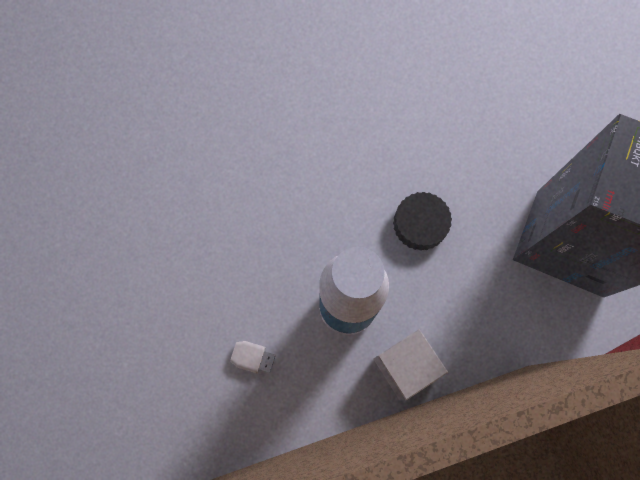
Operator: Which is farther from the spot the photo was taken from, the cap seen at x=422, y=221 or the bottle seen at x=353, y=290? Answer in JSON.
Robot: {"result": "cap"}
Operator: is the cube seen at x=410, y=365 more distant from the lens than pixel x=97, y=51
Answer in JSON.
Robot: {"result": false}
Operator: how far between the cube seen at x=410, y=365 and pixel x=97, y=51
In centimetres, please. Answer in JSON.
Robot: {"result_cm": 39}
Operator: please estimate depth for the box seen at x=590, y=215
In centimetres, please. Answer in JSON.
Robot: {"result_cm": 34}
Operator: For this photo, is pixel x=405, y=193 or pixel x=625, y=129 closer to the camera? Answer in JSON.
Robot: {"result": "pixel x=625, y=129"}
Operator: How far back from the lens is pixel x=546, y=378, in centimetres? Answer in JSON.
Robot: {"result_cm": 30}
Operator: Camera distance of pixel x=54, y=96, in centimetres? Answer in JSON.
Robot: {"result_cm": 50}
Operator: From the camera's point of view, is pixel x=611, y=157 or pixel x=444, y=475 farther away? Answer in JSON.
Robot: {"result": "pixel x=444, y=475"}
